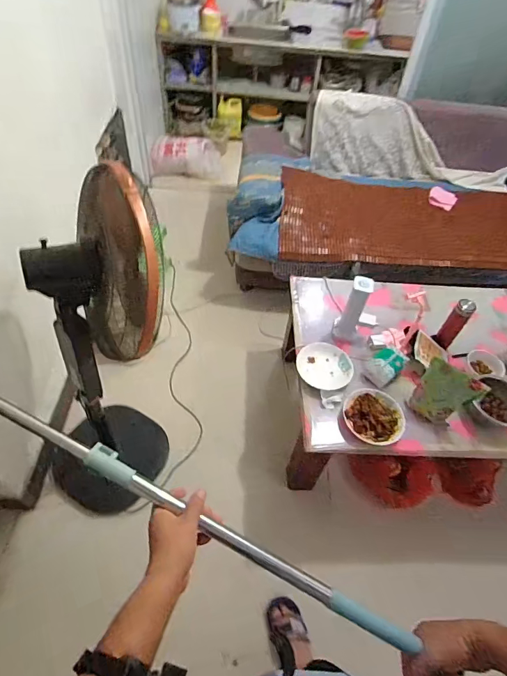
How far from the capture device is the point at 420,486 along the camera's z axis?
5.510ft

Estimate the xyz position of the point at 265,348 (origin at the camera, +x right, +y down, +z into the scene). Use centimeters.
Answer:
(7.1, 5.8, 231.9)

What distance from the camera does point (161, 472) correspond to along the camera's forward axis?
1.68 metres

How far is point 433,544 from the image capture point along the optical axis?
173.6 centimetres

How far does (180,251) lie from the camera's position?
272.2 cm

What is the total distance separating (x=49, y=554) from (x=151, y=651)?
130.8 cm

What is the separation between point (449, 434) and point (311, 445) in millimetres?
503

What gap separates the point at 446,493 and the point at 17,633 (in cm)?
170.7

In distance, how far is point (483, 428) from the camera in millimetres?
1403

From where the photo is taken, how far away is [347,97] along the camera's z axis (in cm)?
240.0

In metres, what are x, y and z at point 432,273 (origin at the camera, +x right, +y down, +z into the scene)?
(1.013, -0.365, 2.272)

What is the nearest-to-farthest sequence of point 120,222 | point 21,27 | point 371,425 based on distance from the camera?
1. point 120,222
2. point 371,425
3. point 21,27

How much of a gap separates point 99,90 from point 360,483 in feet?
7.37

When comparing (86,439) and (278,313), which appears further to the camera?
(278,313)

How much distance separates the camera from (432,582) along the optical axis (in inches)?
65.41

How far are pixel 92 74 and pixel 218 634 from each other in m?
2.44

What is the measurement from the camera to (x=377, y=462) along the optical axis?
172.5 cm

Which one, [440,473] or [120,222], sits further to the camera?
[440,473]

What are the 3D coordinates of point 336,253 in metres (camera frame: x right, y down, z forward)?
(0.436, -0.447, 2.118)

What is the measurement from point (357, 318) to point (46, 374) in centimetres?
129.2

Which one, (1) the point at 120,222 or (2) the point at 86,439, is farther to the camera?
(2) the point at 86,439

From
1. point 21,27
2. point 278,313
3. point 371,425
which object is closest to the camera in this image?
point 371,425

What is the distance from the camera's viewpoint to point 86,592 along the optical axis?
4.915 ft
